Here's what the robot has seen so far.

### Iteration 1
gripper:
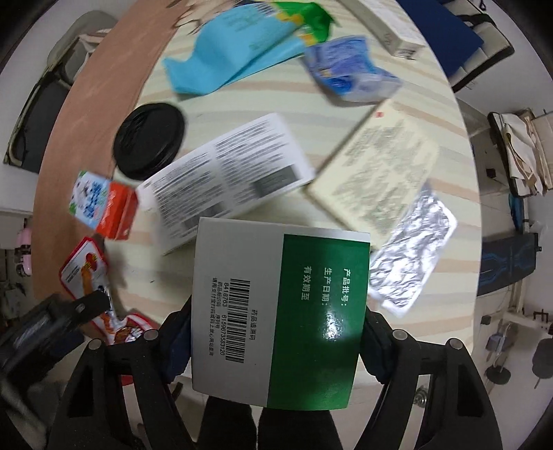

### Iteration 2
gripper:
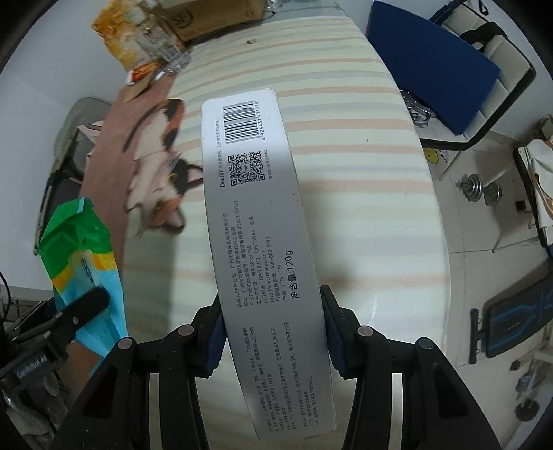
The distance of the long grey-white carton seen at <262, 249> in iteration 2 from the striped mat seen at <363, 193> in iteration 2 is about 5.7 inches.
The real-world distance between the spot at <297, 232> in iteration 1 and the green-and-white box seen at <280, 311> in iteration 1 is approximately 1.3 inches.
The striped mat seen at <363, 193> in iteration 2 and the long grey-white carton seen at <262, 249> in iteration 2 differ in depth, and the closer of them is the long grey-white carton.
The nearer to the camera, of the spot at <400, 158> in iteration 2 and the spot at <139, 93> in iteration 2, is the spot at <400, 158> in iteration 2.
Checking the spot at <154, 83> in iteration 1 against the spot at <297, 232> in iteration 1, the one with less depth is the spot at <297, 232> in iteration 1.
